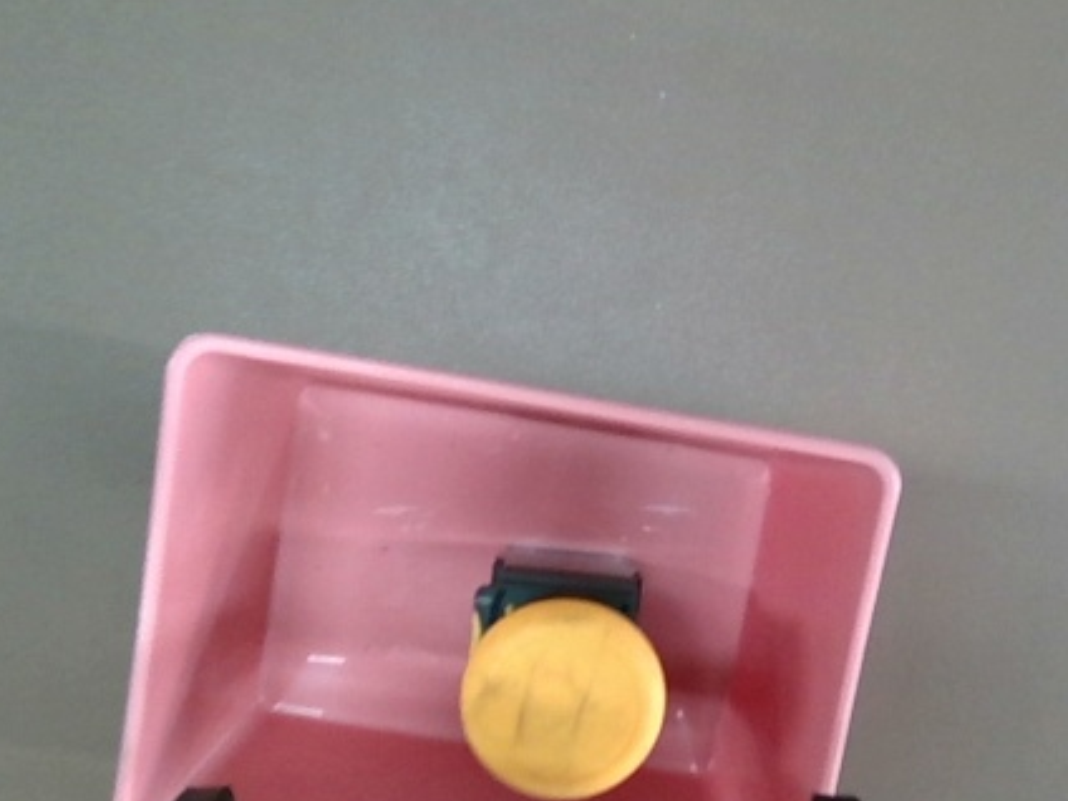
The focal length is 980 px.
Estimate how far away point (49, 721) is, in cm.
25.9
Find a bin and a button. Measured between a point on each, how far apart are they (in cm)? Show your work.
Bin: at (542, 401), depth ≈ 19.0 cm
Button: at (560, 701), depth ≈ 18.3 cm
Offset across the image ≈ 5.7 cm
Depth offset = 19.0 - 18.3 = 0.7 cm
Distance = √(offset across the image² + depth offset²) = √(5.7² + 0.7²) = 5.7 cm
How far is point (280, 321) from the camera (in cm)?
25.2
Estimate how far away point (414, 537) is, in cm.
25.9
